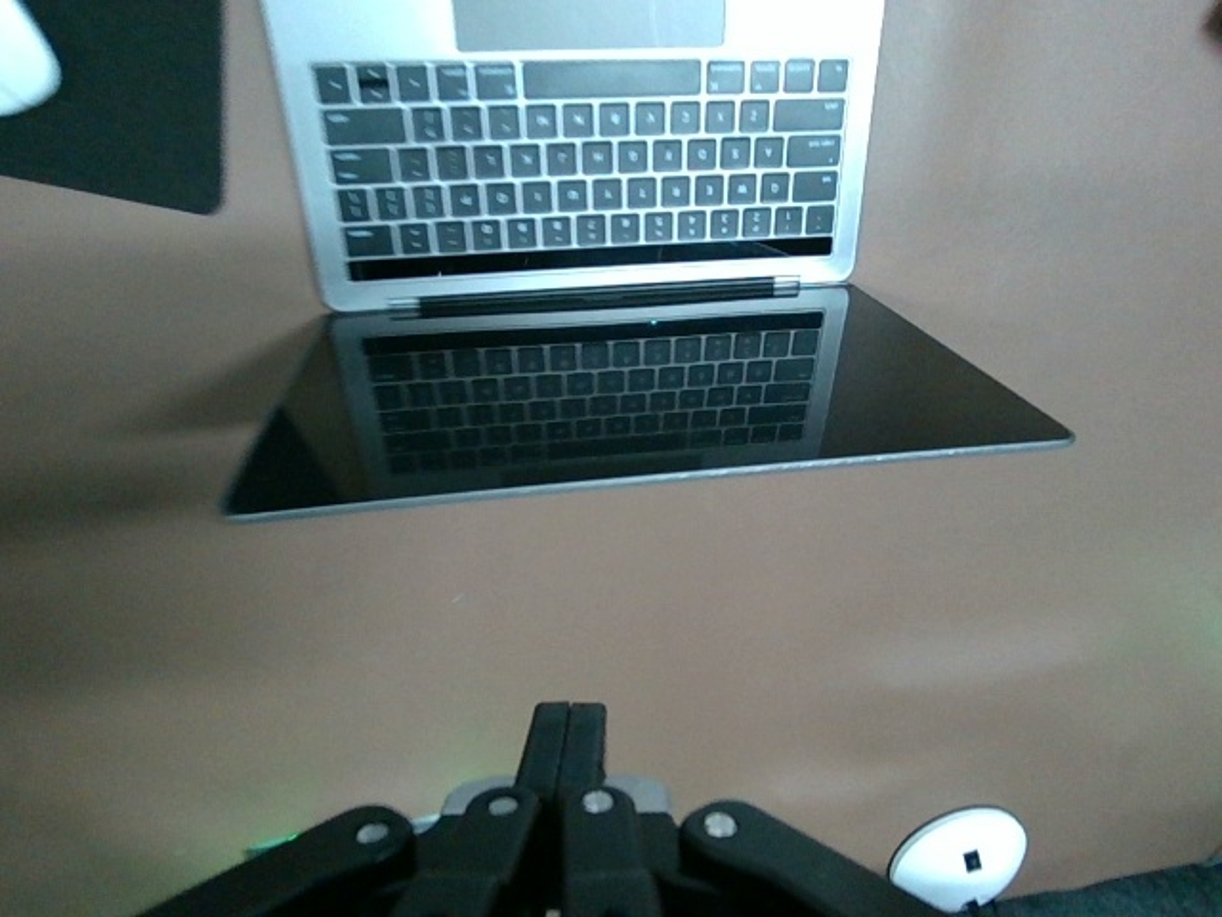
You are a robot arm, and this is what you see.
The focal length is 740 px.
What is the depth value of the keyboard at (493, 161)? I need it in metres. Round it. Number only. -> 0.38
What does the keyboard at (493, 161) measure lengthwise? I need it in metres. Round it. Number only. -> 0.27
